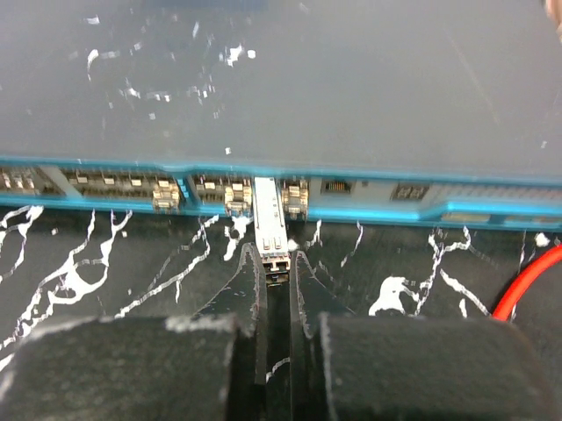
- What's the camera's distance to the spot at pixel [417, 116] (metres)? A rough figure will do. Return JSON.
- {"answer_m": 0.17}
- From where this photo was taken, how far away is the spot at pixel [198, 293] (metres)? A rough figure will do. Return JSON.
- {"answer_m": 0.17}
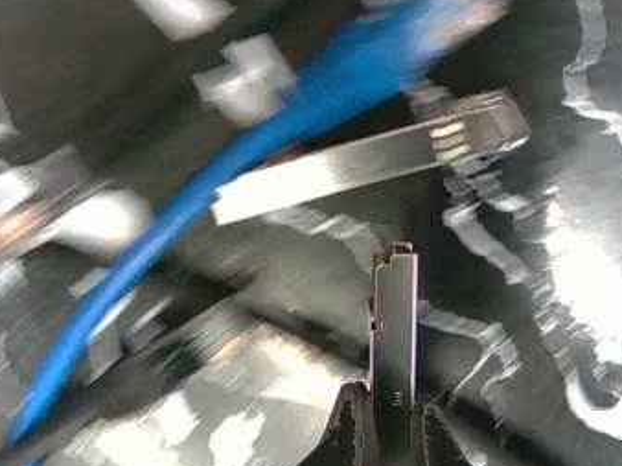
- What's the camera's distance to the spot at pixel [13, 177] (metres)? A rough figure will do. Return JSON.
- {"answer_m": 0.17}
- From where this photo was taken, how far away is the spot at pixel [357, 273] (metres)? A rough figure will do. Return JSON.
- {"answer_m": 0.16}
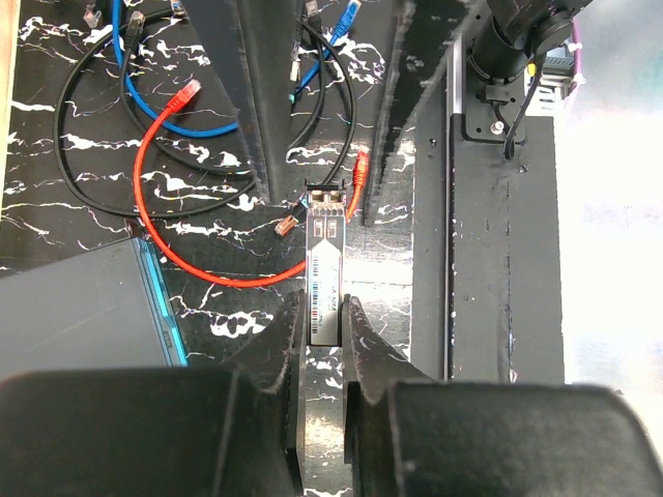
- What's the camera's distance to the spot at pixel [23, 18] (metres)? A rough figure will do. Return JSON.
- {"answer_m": 0.44}
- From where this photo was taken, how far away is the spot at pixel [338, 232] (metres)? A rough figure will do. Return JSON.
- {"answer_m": 0.14}
